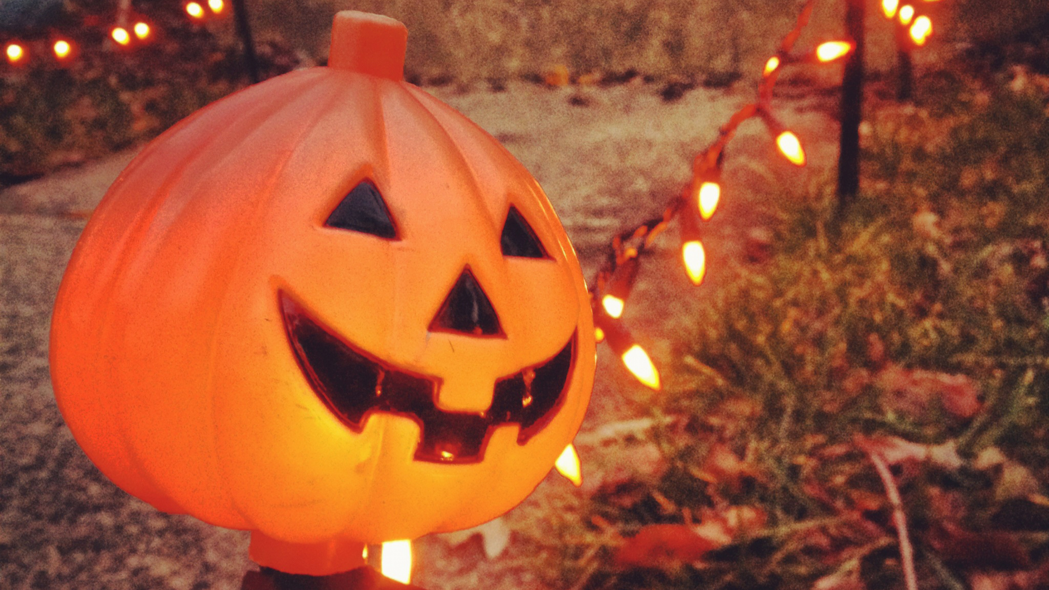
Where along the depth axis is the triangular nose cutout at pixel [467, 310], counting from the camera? 9.7 in
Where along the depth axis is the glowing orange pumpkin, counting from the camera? 9.1 in
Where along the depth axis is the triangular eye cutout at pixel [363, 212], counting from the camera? 9.5 in
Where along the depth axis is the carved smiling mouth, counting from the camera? 9.5 in
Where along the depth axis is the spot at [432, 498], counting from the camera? 10.0 in
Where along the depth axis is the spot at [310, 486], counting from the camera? 9.3 in
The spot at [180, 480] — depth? 9.5 in
